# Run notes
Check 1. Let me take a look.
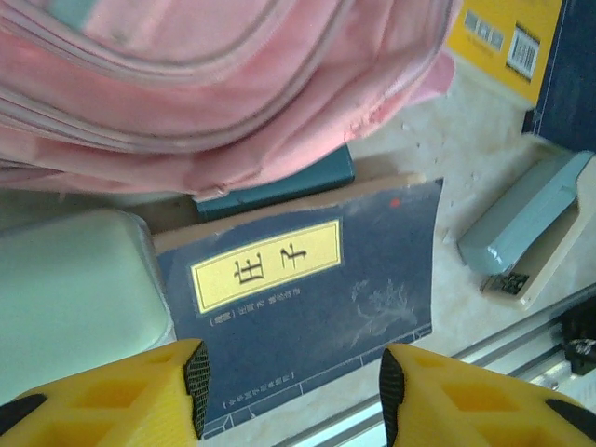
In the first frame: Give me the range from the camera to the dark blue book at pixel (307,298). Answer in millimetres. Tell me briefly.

Roughly 230 millimeters.

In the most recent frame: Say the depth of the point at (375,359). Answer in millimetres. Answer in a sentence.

It's about 270 millimeters away.

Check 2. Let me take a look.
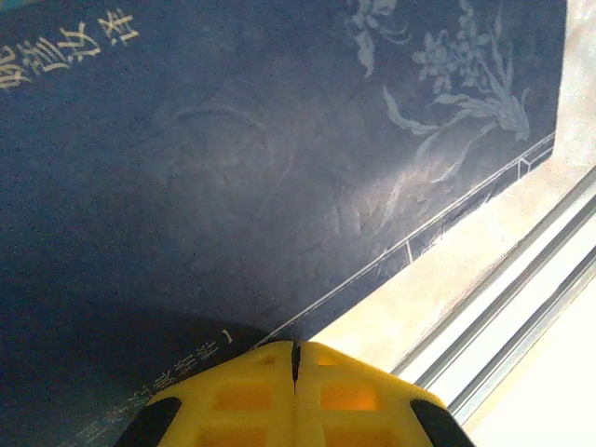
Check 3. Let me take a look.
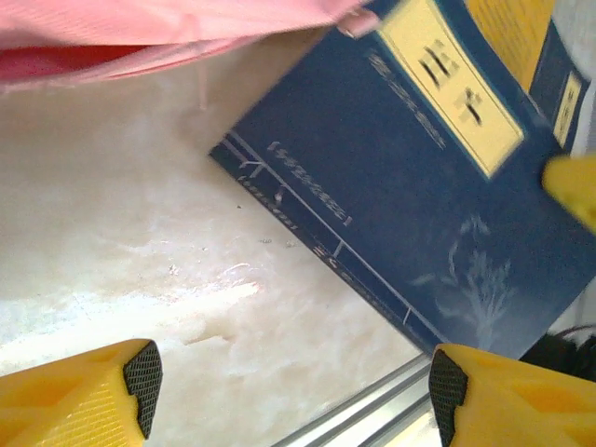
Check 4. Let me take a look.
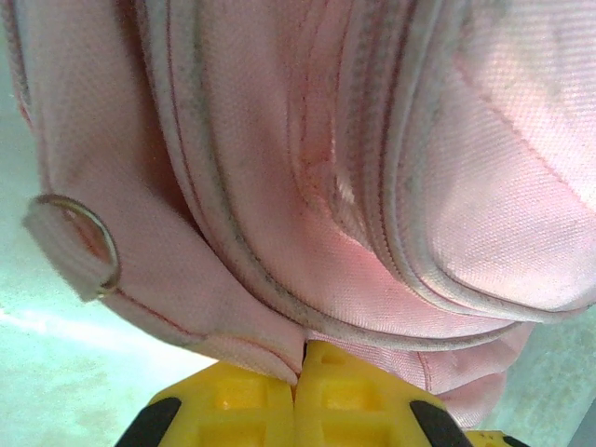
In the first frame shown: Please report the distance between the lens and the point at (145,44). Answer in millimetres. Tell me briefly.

Roughly 118 millimeters from the viewpoint.

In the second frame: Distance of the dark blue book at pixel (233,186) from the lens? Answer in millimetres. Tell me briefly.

Looks like 74 millimeters.

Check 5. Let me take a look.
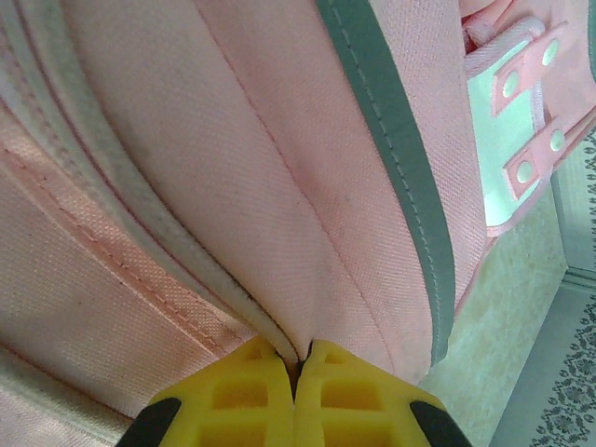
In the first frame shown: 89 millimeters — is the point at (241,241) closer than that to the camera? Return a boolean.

false

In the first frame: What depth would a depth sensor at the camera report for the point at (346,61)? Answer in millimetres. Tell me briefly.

Around 176 millimeters.

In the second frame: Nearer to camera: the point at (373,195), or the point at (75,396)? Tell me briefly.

The point at (75,396).

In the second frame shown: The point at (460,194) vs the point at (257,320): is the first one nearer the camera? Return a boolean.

false

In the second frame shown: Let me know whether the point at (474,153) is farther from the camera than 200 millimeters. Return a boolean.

false

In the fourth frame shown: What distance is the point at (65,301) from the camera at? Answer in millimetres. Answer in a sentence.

It's roughly 122 millimeters from the lens.

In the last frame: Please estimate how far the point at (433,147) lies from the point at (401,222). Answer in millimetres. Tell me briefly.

Just about 34 millimeters.

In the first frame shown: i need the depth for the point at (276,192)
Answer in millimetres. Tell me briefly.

Looks like 220 millimeters.

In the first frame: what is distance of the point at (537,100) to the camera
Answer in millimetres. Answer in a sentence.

It's about 314 millimeters away.

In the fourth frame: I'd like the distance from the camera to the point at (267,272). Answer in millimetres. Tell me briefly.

Looks like 77 millimeters.

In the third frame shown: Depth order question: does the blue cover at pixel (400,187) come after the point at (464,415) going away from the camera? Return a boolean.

true

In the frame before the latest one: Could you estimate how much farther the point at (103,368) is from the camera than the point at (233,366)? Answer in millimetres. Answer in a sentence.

Depth difference is 59 millimeters.

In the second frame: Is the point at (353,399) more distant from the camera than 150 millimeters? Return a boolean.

false

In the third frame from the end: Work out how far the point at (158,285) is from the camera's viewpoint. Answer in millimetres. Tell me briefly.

Somewhere near 159 millimeters.

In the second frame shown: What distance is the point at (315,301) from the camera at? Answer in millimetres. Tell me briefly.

Around 93 millimeters.

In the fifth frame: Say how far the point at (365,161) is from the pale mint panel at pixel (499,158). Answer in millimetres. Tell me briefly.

Straight line: 142 millimeters.

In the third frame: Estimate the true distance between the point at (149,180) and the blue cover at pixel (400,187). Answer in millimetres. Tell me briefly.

Approximately 111 millimeters.

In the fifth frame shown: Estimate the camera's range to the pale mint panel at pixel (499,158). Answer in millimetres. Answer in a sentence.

Its depth is about 207 millimeters.

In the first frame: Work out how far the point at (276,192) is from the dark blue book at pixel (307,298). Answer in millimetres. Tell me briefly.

Straight line: 69 millimeters.

